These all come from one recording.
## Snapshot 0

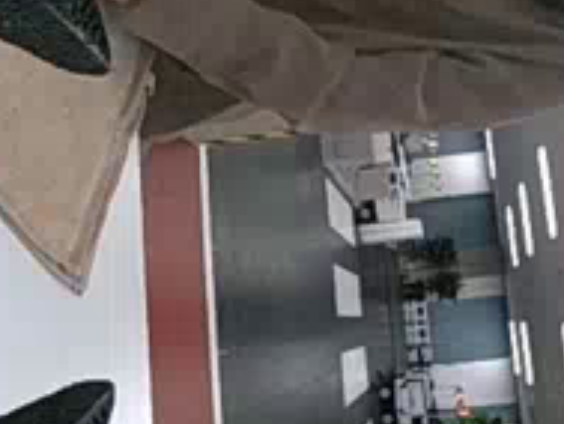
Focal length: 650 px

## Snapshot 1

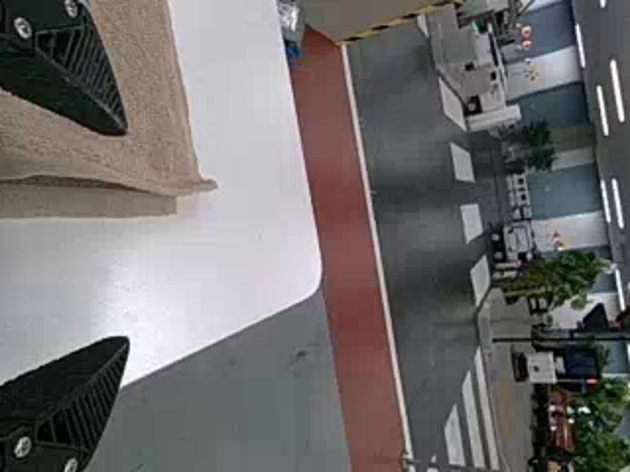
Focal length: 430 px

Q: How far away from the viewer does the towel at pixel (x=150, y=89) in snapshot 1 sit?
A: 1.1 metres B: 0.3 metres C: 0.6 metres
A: B
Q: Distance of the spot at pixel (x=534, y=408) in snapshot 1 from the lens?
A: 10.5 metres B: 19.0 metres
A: A
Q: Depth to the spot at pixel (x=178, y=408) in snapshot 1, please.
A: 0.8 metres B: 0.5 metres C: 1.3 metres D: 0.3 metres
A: C
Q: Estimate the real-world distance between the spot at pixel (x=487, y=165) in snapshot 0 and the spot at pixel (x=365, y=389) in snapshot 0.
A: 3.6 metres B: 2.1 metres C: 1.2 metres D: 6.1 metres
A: A
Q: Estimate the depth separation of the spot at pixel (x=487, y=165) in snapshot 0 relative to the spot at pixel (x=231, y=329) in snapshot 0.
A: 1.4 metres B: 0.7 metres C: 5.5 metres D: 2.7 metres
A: C
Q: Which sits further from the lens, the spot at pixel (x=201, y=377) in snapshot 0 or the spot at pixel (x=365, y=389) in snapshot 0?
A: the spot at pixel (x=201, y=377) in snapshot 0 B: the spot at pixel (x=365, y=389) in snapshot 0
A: B
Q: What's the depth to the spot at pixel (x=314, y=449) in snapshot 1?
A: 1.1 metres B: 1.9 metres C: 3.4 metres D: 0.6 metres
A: B
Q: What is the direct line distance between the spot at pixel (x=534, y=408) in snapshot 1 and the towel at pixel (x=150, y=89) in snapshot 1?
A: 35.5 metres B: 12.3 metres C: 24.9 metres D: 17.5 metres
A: B
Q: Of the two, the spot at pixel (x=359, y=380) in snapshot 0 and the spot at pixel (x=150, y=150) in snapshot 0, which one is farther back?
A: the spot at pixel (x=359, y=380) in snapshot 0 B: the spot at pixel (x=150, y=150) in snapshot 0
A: A
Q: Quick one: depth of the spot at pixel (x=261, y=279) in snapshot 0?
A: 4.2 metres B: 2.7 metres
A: A
